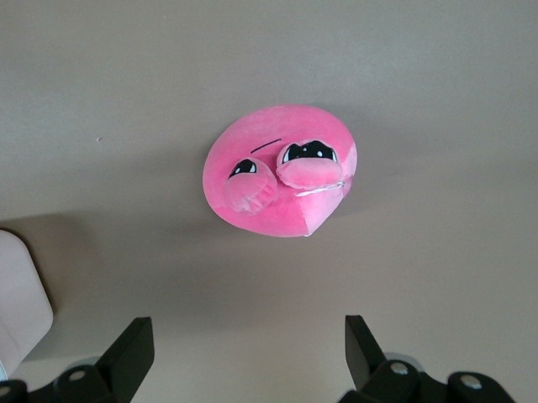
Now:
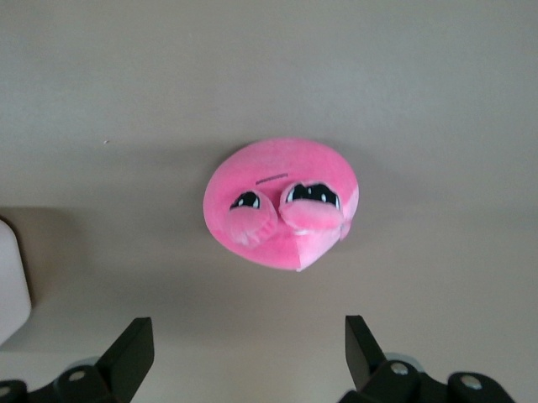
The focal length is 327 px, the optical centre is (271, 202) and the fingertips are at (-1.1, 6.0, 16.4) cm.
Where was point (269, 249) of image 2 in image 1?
[273, 216]
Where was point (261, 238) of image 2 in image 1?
[262, 201]
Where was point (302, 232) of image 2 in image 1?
[303, 193]
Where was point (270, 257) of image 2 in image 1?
[275, 224]
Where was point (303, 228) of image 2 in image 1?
[304, 187]
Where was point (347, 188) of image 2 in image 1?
[343, 145]
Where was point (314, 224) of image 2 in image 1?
[314, 180]
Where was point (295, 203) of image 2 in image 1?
[292, 162]
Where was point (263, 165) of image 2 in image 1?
[256, 134]
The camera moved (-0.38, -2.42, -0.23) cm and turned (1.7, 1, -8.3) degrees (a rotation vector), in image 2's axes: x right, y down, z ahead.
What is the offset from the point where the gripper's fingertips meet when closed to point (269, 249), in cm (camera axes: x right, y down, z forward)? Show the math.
Match in image 1: (273, 216)
Lens distortion: small
Corrected for the turn = (273, 216) rotated by (-1.7, -1, 8.3) degrees = (265, 225)
Disparity in y = 225 - 249 = -24 px
Pixels from centre = 225 - 202 = 23 px
Depth = (focal length * move down - pixels from centre * move ahead) / disparity = (327 * (-2.42) - 23 * (-0.23)) / (-24) = (-791.34 - (-5.29)) / (-24) = -786.05 / (-24) = 32.8 cm
Right of the camera = (x - centre x) * depth / focal length = (269 - 271) * 32.8 / 327 = -0.2 cm
Down from the camera = (y - centre y) * depth / focal length = (249 - 202) * 32.8 / 327 = 4.7 cm
Offset = (right, down, depth) - fingertips = (-0.2, 4.7, 32.8) - (-1.1, 6.0, 16.4) = (0.9, -1.3, 16.4) cm
Between the fingers? no
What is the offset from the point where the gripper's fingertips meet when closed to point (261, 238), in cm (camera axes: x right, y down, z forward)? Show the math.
Match in image 1: (262, 201)
Lens distortion: small
Corrected for the turn = (262, 201) rotated by (-1.7, -1, 8.3) degrees = (256, 209)
Disparity in y = 209 - 238 = -29 px
Pixels from centre = 209 - 202 = 7 px
Depth = (focal length * move down - pixels from centre * move ahead) / disparity = (327 * (-2.42) - 7 * (-0.23)) / (-29) = (-791.34 - (-1.61)) / (-29) = -789.73 / (-29) = 27.2 cm
Right of the camera = (x - centre x) * depth / focal length = (261 - 271) * 27.2 / 327 = -0.8 cm
Down from the camera = (y - centre y) * depth / focal length = (238 - 202) * 27.2 / 327 = 3.0 cm
Offset = (right, down, depth) - fingertips = (-0.8, 3.0, 27.2) - (-1.1, 6.0, 16.4) = (0.3, -3.0, 10.8) cm
Between the fingers? no
